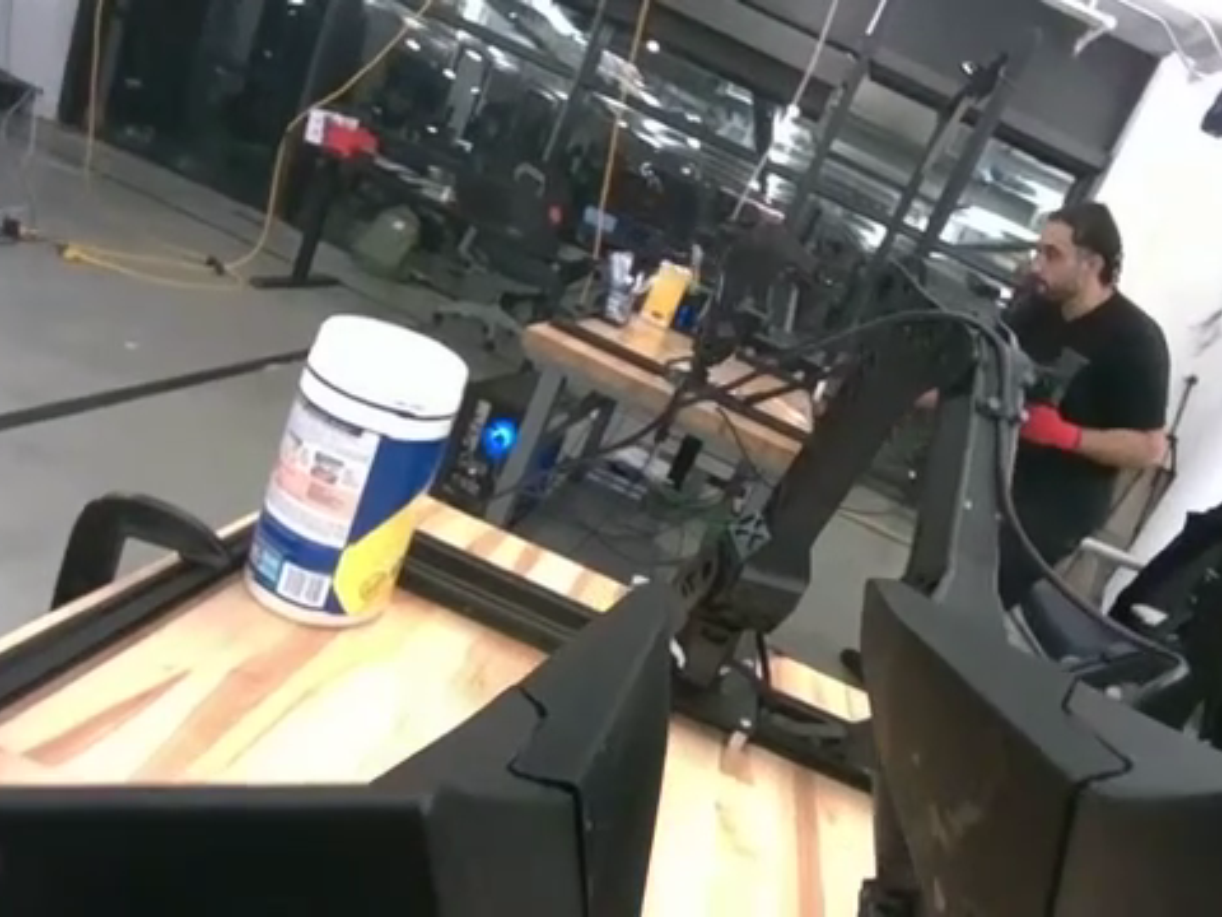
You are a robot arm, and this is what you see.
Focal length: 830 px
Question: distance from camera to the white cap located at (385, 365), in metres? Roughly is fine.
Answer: 0.57

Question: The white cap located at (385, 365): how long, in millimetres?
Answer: 104

